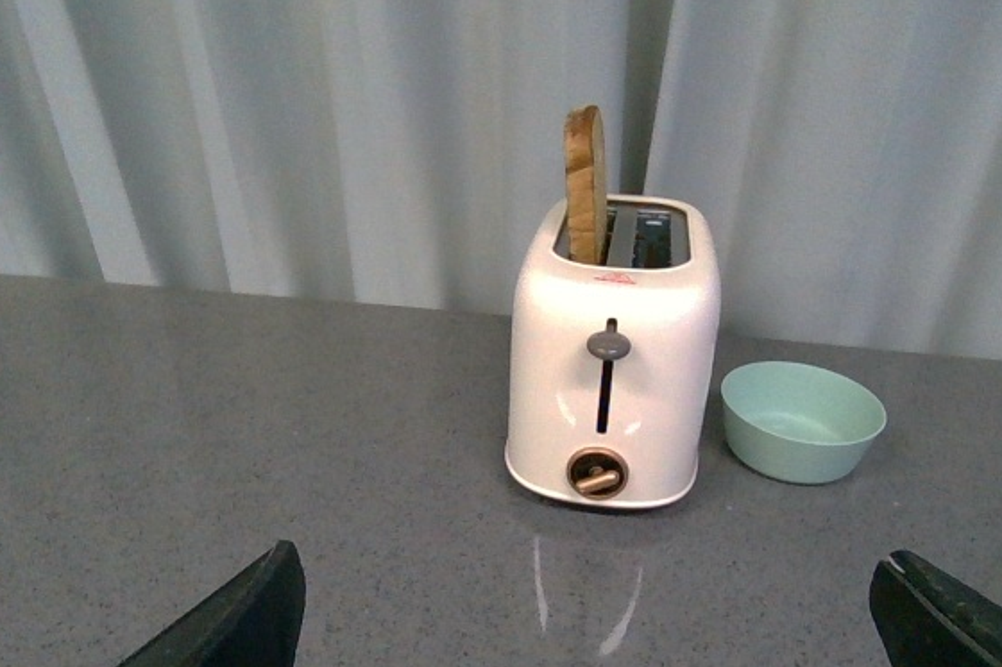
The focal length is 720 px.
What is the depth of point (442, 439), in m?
0.561
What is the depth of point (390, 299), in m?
0.784
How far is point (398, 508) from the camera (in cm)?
48.7
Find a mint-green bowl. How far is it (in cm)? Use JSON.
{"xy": [802, 421], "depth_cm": 58.5}
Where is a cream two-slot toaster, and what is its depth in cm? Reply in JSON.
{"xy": [612, 338], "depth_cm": 38.7}
